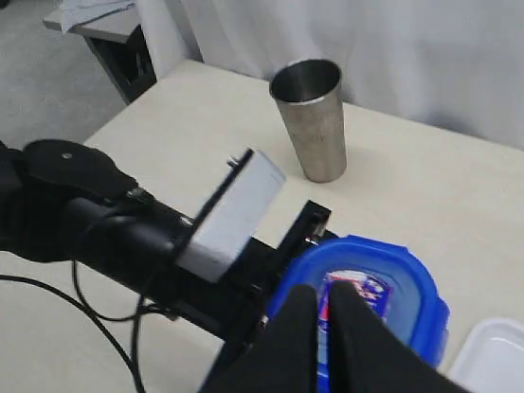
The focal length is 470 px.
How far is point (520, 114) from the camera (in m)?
0.61
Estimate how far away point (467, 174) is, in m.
0.62
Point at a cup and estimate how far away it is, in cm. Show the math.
Pixel: (306, 87)
Opposite edges: (303, 60), (311, 180)
Size in pixels = √((311 − 303)² + (180 − 60)²) = 120 px
Actual size ≈ 16.1 cm
Distance from the camera = focal length × actual size / size in pixels = 470 × 16.1 / 120 = 63.1 cm
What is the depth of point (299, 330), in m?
0.09
